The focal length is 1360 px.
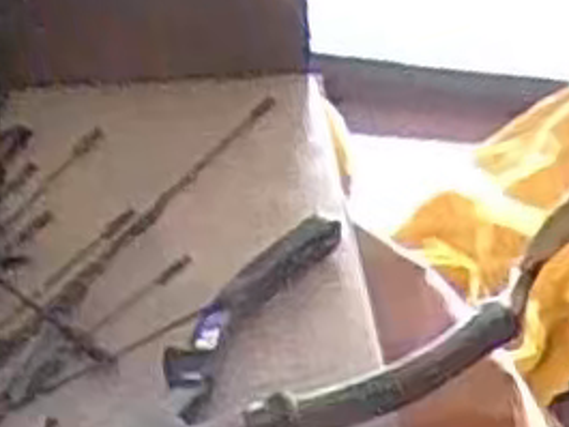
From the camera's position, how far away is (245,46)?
2.662 feet

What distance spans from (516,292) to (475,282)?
4.5 centimetres

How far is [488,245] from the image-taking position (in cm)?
90.4

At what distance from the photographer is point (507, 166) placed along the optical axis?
953 millimetres

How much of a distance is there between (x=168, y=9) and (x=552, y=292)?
0.997 ft

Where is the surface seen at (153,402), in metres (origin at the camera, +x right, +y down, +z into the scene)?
(-0.041, 0.059, 0.425)

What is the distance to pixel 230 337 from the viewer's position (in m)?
0.449

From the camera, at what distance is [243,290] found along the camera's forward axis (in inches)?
18.41

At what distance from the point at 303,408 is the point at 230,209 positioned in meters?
0.123

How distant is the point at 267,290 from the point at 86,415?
0.083 m

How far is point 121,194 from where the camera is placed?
1.842ft

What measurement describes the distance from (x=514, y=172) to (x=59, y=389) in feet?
1.870

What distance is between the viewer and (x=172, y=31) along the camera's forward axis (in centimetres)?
80.6

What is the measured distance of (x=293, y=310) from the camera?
47.1 cm

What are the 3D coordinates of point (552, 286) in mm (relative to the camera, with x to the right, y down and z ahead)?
(174, 47, 871)

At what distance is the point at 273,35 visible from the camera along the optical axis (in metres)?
0.801

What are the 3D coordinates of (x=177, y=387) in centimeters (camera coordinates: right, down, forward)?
(-3.3, 5.4, 42.3)

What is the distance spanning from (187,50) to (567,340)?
30.1 cm
